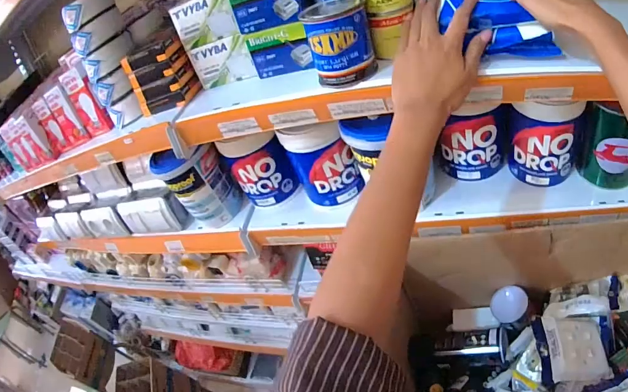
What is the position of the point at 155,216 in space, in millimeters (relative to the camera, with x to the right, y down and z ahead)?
(-311, 35, 687)

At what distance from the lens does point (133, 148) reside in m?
0.545

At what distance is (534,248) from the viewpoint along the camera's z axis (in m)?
0.462

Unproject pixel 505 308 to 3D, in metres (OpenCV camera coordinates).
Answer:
(0.300, 0.185, 0.536)

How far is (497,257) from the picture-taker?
1.614ft

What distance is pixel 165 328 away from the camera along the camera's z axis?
1.383 m

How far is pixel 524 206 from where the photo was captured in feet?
1.527

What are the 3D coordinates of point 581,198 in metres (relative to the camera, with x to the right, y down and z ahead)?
(0.373, 0.001, 0.440)

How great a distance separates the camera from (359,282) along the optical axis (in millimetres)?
231

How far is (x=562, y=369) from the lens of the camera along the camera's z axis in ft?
1.304

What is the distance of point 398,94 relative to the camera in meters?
0.330

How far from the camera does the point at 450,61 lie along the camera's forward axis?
0.310 m
